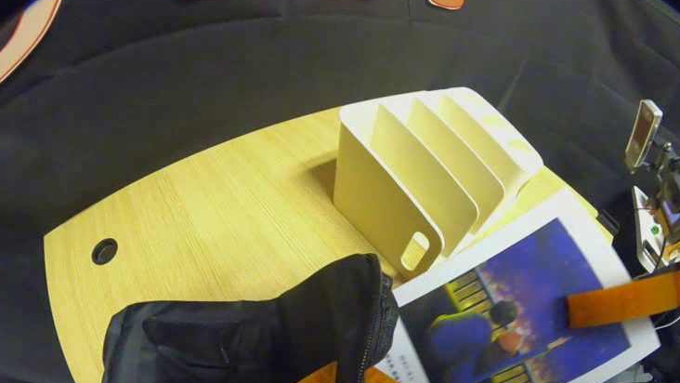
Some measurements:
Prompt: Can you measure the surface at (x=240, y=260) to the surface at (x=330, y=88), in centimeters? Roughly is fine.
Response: 49 cm

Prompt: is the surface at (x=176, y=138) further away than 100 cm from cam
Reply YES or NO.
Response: NO

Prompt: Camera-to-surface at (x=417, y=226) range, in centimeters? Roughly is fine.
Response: 35 cm

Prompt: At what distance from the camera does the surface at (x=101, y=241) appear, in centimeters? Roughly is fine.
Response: 42 cm

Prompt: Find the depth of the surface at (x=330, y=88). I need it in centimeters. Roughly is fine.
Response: 68 cm

